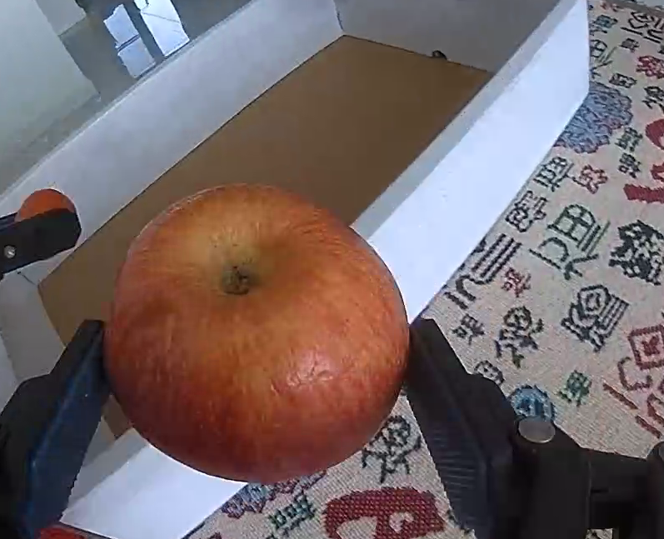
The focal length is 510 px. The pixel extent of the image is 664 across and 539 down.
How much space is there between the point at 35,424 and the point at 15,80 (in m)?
2.04

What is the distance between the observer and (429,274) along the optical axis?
0.31m

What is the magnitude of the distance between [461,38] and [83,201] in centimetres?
38.8

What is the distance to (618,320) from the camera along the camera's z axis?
11.04 inches

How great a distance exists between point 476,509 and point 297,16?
0.53 meters

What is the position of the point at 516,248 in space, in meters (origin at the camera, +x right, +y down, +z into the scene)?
(0.126, -0.011, 0.334)

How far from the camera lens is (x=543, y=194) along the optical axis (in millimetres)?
352

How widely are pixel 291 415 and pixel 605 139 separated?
1.223 feet

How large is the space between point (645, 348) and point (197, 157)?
42.4cm

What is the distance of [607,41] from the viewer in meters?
0.43

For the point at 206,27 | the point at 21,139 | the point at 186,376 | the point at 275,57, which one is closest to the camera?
the point at 186,376

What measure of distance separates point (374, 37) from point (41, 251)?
444 millimetres

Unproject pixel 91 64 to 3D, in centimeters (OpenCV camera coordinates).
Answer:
(-116.5, -98.7, 216.2)

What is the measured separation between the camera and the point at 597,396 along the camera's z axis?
260 mm

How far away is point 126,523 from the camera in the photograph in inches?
9.07

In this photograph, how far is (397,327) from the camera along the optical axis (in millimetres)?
103

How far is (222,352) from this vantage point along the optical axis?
87 mm

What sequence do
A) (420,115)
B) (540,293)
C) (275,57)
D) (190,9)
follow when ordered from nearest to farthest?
(540,293)
(420,115)
(275,57)
(190,9)

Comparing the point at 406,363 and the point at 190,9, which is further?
the point at 190,9

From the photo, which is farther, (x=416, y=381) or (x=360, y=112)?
(x=360, y=112)

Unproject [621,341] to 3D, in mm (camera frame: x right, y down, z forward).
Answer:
(175, 48, 273)

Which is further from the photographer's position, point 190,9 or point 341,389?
point 190,9

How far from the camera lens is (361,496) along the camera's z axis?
0.27m
